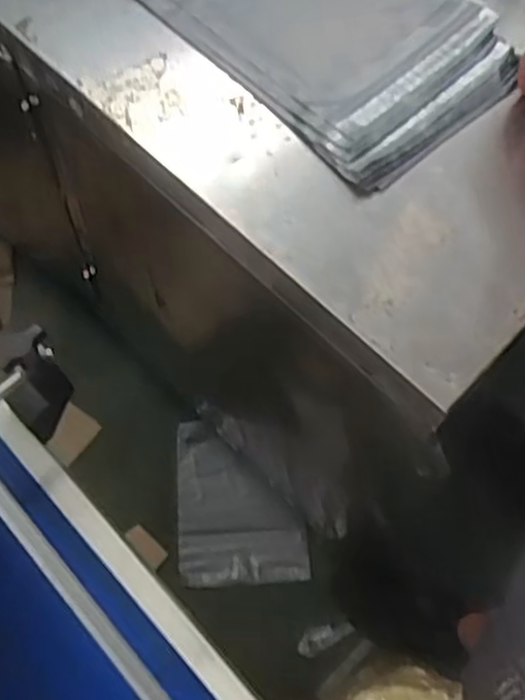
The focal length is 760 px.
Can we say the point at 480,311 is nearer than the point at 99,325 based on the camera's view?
Yes

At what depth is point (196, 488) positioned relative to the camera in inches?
56.21

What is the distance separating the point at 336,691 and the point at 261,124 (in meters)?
0.943

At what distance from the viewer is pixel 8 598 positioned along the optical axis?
2.393 feet

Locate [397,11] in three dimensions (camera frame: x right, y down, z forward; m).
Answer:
(0.138, -0.346, 0.758)

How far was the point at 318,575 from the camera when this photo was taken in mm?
1344

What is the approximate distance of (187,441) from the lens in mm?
1454

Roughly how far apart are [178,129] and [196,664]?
49.1cm

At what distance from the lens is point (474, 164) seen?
0.688 m

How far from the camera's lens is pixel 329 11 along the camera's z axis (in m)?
0.753

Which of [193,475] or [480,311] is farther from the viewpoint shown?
[193,475]

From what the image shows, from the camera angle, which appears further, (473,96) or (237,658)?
(237,658)

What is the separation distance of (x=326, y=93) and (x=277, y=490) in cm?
88.7

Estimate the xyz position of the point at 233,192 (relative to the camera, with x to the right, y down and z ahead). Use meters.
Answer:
(-0.026, -0.141, 0.676)

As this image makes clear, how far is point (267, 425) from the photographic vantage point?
1.186 m

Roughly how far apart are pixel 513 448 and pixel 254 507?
1.557ft

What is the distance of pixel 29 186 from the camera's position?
1504 millimetres

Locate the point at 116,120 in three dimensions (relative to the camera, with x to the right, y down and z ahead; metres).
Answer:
(-0.138, -0.217, 0.711)

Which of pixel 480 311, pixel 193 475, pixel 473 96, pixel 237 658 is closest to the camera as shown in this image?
pixel 480 311

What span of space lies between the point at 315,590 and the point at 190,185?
87.4 centimetres

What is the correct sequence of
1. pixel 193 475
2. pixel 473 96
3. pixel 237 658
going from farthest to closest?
pixel 193 475 → pixel 237 658 → pixel 473 96

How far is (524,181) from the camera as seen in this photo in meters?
0.689

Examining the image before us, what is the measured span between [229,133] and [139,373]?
2.911ft
